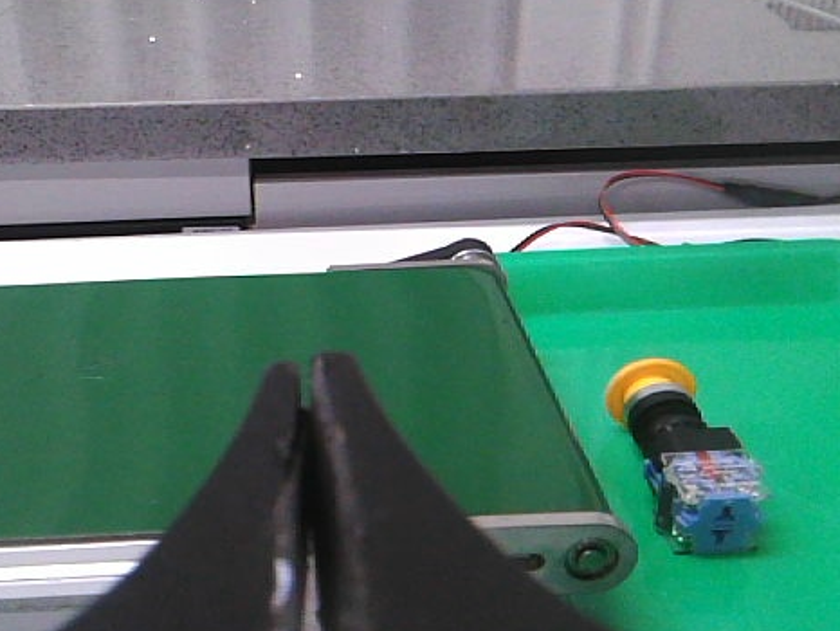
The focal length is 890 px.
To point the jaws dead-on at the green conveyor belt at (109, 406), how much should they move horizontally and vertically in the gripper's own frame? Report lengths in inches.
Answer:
Left 2.9 inches, then down 4.5 inches
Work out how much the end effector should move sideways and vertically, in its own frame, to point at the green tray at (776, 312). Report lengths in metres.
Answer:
Right 0.248 metres, then down 0.160 metres
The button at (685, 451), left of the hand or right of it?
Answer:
Right
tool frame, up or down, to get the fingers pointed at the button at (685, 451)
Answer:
Down
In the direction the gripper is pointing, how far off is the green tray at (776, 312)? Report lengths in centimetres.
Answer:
About 32.6 centimetres
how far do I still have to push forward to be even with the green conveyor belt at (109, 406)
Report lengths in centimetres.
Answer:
About 17.1 centimetres
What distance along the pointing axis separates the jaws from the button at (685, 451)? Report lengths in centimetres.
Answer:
About 18.8 centimetres
